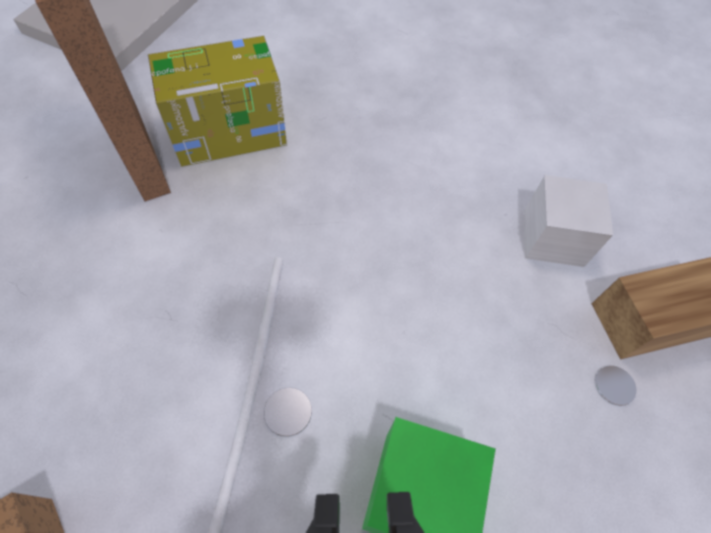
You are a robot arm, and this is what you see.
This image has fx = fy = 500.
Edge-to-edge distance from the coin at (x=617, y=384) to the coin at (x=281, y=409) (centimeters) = 16
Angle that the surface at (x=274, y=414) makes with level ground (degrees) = 0
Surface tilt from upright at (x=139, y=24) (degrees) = 90
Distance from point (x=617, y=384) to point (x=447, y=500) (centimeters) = 13
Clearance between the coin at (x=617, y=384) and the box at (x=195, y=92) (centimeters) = 25
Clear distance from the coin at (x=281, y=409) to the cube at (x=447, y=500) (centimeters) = 4
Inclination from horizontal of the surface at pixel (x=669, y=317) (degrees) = 0
